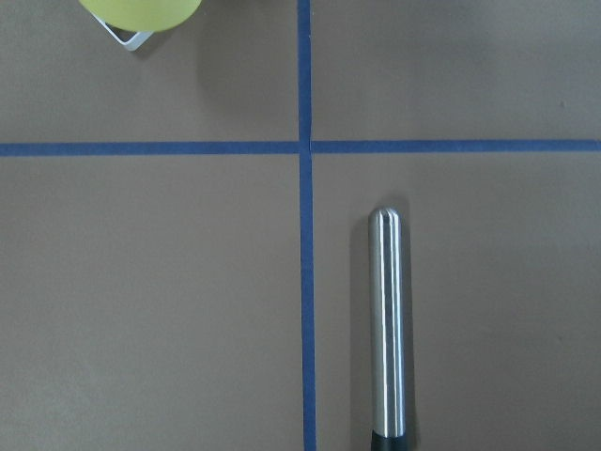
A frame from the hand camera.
Tell me the distance from the viewpoint to pixel (241, 329). (Unit: mm) Roughly is fine. Number only.
Answer: 340
What distance is pixel (223, 147) from the camera at? (Unit: mm) Roughly is fine. Number only.
Answer: 332
Camera-to-pixel (132, 315) range? (Unit: mm) Roughly is fine. Number only.
Answer: 334
I need to know if pixel (470, 73) is closer than 500 mm to the camera. Write 1 for yes and 0 for no.
Answer: 1
Please report the distance between the lens and pixel (33, 176). (Unit: mm) Roughly is fine. Number only.
Answer: 325
How far away from the viewer does pixel (499, 295) sit? (Unit: mm) Roughly is fine. Number only.
Answer: 352
